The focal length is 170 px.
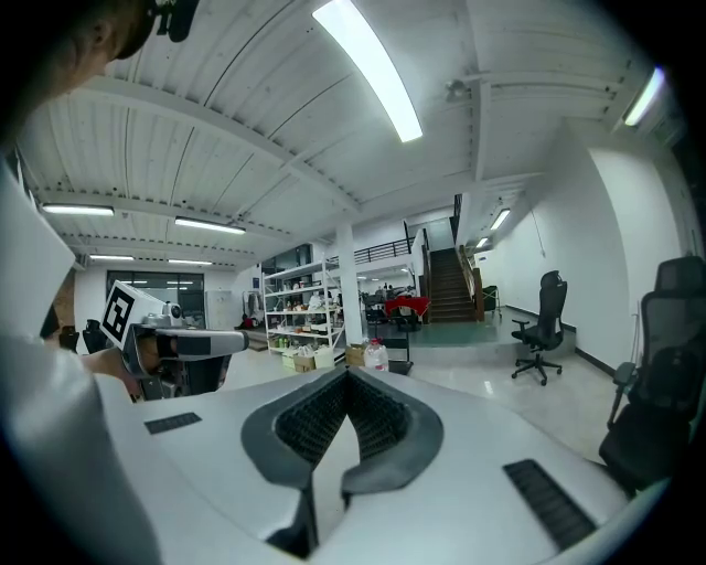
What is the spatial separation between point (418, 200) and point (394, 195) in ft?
1.377

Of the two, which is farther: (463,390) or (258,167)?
(258,167)

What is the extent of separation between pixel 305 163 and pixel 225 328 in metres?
6.077

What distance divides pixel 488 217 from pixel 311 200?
4.354 m

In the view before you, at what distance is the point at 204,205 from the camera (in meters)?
2.068

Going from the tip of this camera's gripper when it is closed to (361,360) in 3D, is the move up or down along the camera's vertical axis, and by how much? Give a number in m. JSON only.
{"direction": "down", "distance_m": 1.131}

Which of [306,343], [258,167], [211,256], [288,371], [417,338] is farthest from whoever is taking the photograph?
[211,256]

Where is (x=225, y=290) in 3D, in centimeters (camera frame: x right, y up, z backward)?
(-456.5, -12.6, -534.2)

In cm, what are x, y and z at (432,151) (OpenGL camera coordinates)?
(105.2, 170.7, -162.7)

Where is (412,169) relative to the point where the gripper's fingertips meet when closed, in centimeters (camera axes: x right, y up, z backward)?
(89.1, 171.8, -187.9)

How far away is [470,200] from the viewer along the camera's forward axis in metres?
2.429

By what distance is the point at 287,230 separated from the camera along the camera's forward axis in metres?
3.643

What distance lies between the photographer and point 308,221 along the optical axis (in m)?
3.387

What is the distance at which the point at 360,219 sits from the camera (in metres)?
2.981

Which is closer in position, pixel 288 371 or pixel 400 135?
pixel 400 135

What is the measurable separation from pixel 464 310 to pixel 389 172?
12.363 ft

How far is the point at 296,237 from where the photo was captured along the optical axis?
383.4 centimetres

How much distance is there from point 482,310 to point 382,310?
2.765 meters

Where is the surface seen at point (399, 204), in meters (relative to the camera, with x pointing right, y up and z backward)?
(0.853, 1.395, -2.580)

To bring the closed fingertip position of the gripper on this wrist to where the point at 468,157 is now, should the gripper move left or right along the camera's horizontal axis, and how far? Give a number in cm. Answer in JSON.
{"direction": "right", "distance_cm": 161.3}

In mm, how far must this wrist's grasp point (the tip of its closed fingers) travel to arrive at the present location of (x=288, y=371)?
3160

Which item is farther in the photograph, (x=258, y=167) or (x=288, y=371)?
(x=288, y=371)

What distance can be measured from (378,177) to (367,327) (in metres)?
3.884

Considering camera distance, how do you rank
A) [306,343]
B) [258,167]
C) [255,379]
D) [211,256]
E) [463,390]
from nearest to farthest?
1. [463,390]
2. [258,167]
3. [255,379]
4. [306,343]
5. [211,256]

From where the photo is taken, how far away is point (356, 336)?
297.2 cm

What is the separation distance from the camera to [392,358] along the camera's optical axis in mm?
2751

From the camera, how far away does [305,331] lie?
3.031 meters
